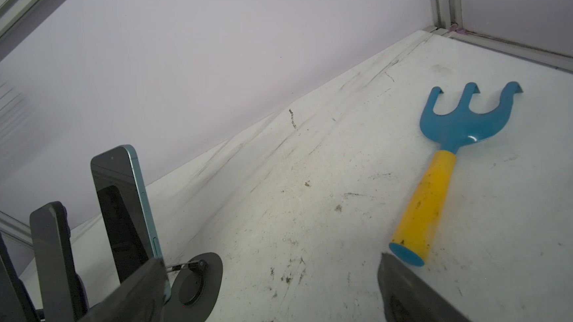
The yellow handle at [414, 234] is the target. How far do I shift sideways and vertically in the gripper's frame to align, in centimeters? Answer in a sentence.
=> The sideways and vertical offset from the gripper's axis to the yellow handle at [414, 234] is 11.1cm to the right and 4.8cm down.
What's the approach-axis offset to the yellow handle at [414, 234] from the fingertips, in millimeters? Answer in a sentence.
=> In the pointing direction, the distance still to close between the jaws and the yellow handle at [414, 234] is 61mm.
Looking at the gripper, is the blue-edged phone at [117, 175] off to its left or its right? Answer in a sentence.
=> The side of the gripper that the blue-edged phone at [117, 175] is on is the left.
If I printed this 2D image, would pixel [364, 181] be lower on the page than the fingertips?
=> No.
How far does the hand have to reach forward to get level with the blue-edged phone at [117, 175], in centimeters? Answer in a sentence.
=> The remaining forward travel before the fingers are even with the blue-edged phone at [117, 175] is 11.7cm.
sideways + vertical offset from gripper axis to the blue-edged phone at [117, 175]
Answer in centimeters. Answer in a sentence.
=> The in-plane displacement from the gripper axis to the blue-edged phone at [117, 175] amounts to 15.0cm to the left and 3.8cm down.
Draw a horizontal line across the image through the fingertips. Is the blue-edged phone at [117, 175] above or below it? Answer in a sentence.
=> The blue-edged phone at [117, 175] appears above the fingertips in the image.
